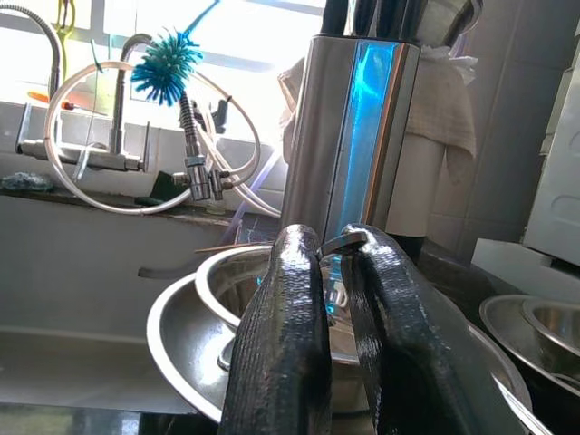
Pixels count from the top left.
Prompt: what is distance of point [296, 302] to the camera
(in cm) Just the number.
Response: 6.4

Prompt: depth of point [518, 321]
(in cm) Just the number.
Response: 25.4

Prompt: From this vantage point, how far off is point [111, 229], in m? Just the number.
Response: 0.575

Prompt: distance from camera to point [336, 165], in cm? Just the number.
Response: 35.9

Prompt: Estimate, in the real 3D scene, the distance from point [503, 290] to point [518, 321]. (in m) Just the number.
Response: 0.212

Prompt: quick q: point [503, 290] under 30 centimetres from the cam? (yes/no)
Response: No.

